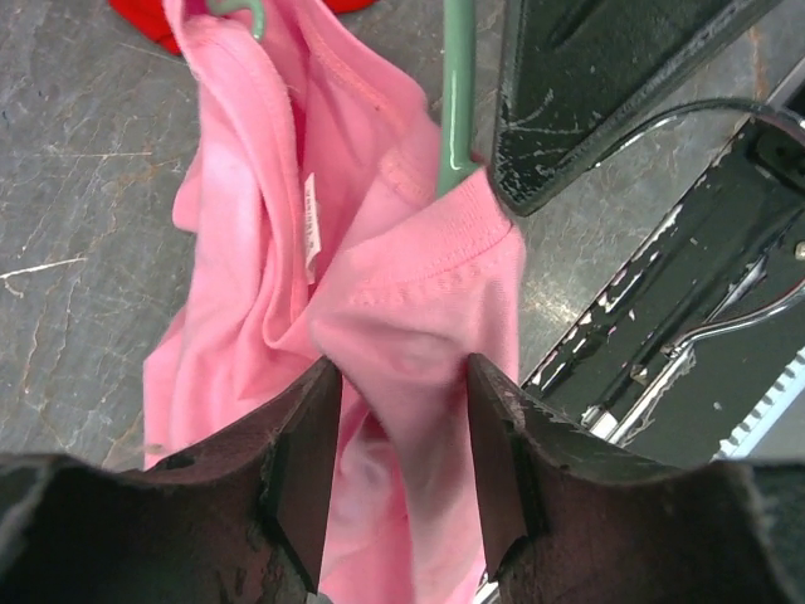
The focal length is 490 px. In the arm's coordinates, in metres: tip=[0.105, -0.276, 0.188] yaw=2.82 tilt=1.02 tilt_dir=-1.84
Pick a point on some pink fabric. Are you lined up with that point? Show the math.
Pink fabric: at (411, 292)
Spot straight below the gripper: (402, 364)
Error right in the picture ≈ 0.005 m
Error up in the picture ≈ 0.019 m
Picture right, in the arm's axes = (cos(yaw), sin(yaw)) = (cos(2.82), sin(2.82)) = (-0.949, 0.316)
Picture up, in the arm's axes = (-sin(yaw), cos(yaw)) = (-0.316, -0.949)
Move = error right × picture right + error up × picture up = 0.005 × (-0.949, 0.316) + 0.019 × (-0.316, -0.949) = (-0.011, -0.016) m
Target = tip + move = (0.105, -0.276) + (-0.011, -0.016) = (0.094, -0.292) m
Length of the move = √((-0.011)² + (-0.016)²) = 0.019 m
Lined up (within 0.02 m)? 0.019 < 0.02, so yes
